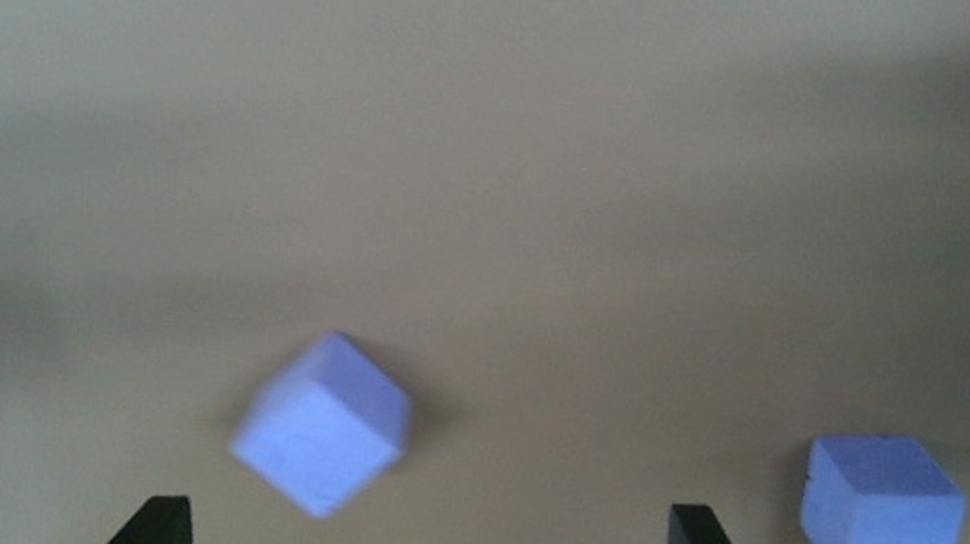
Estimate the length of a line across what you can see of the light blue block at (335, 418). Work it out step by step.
True size ≈ 8.1 cm
Edges: (272, 482), (381, 373)
Apparent size = √((381 - 272)² + (482 - 373)²) = 154 px
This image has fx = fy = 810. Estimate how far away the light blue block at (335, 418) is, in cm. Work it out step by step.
Distance = focal length × true size / apparent size = 810 × 8.1 / 154 = 42.6 cm
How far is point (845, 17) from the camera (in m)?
0.397
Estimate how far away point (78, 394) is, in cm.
47.3
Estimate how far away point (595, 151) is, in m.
0.421
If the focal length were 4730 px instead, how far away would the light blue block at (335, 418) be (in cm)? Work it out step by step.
Distance = focal length × true size / apparent size = 4730 × 8.1 / 154 = 248.8 cm
